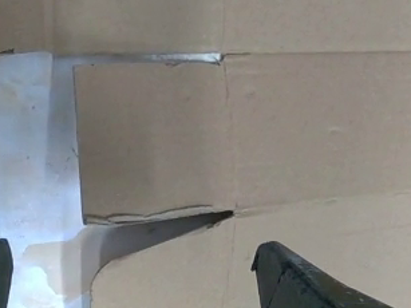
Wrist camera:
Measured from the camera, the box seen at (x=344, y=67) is 21.8 centimeters away.
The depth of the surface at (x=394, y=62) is 22.8 centimeters.
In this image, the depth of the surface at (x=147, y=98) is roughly 18.7 centimeters.
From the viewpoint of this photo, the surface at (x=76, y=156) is 18.3 centimeters away.
